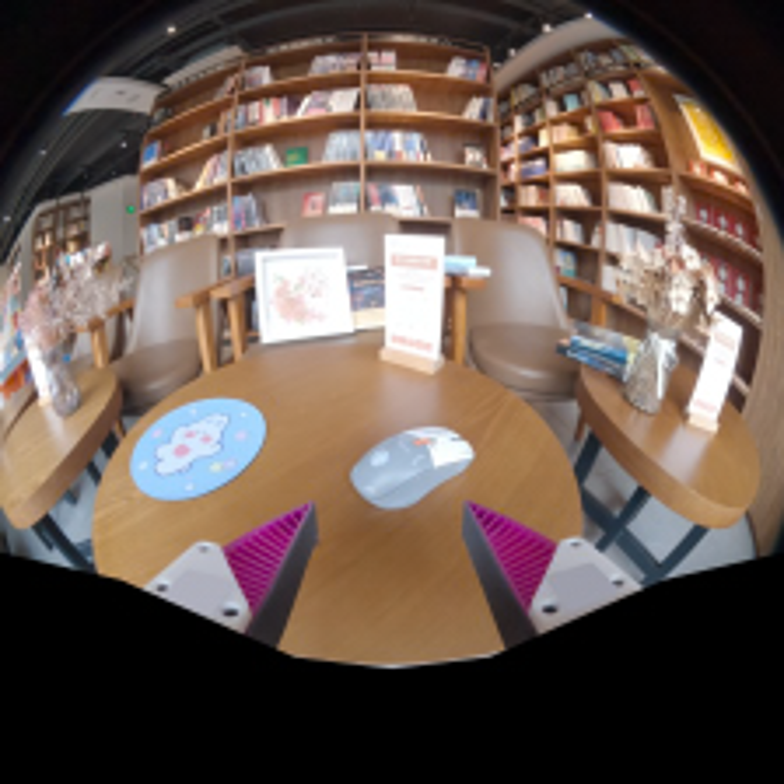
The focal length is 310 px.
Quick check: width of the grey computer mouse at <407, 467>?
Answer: 6.1 cm
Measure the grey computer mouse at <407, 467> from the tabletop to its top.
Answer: 4.0 cm
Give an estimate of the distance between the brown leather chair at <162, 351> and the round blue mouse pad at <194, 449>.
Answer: 83.0 cm
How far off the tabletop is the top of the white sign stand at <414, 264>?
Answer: 20.3 cm
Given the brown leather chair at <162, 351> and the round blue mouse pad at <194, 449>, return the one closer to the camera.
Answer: The round blue mouse pad
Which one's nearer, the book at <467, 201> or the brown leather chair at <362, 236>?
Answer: The brown leather chair
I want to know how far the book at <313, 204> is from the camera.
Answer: 175.9 cm
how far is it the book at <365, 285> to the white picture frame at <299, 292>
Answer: 22.5 cm
